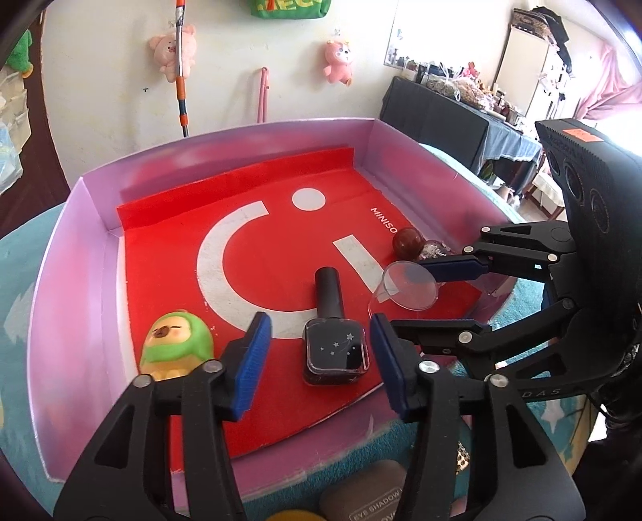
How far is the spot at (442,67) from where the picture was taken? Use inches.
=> 40.6
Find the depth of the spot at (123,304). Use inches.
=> 5.4
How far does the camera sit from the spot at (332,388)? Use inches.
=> 5.0
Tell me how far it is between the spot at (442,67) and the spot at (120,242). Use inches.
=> 66.5
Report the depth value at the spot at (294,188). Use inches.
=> 9.4
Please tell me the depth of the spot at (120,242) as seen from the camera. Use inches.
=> 6.7
